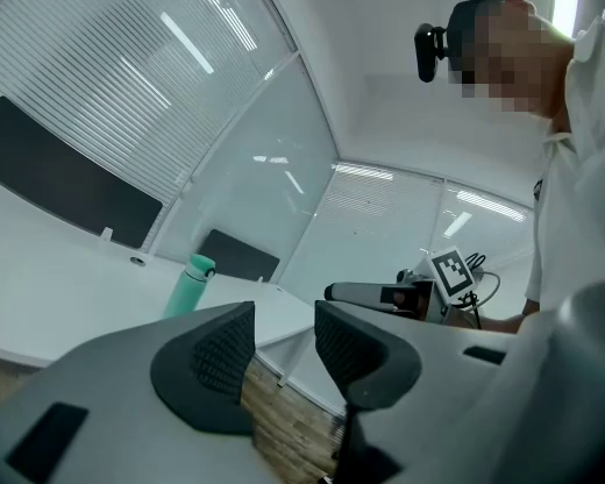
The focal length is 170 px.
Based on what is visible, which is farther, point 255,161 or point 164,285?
point 255,161

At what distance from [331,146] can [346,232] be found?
92.9cm

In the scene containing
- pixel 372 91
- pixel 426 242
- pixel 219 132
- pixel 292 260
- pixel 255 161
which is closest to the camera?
pixel 219 132

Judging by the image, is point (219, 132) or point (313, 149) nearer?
point (219, 132)

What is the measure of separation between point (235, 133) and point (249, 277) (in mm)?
1024

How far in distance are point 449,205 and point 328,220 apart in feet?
3.940

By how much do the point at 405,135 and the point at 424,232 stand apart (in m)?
1.233

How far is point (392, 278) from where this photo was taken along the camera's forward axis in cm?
143.6

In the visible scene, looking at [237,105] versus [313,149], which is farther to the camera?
[313,149]

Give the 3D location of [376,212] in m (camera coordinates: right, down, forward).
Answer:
(0.724, -0.277, 1.641)

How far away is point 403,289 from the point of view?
0.636 feet

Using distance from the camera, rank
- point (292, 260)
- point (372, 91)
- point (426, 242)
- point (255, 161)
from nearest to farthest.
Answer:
point (255, 161)
point (426, 242)
point (292, 260)
point (372, 91)

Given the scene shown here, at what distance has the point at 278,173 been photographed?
1223 mm

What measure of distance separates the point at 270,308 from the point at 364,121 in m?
2.472

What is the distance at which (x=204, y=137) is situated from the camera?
68.6cm

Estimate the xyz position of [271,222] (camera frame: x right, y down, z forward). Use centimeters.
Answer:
(-24.4, -15.1, 136.7)

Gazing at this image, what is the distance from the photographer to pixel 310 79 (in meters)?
1.072

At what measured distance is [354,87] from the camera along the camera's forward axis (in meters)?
1.652

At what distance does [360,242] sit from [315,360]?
1130 mm

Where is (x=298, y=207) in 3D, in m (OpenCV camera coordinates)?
(-0.036, -0.318, 1.603)

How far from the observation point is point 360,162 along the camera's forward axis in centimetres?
185.1

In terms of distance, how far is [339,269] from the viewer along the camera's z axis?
1629mm

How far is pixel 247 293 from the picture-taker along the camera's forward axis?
103.0 cm
